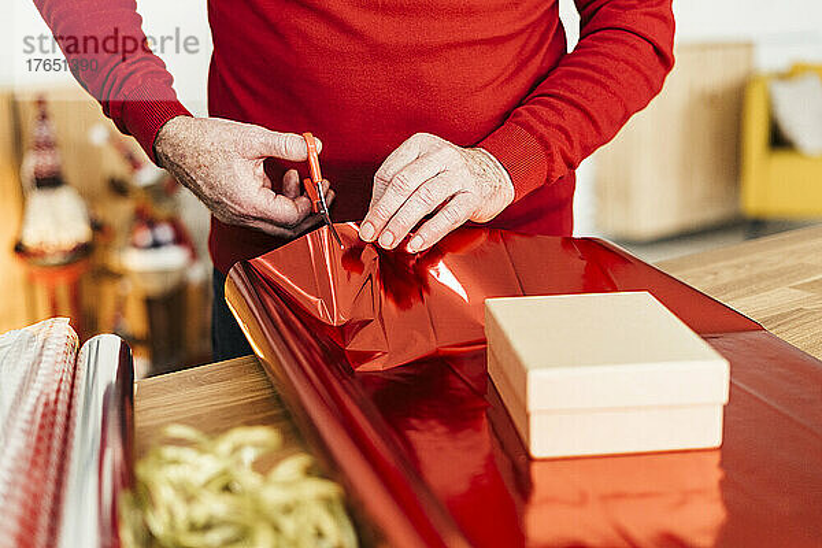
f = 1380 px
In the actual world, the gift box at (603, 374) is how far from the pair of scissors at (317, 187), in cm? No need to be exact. 52 cm
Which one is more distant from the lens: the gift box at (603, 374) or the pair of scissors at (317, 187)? the pair of scissors
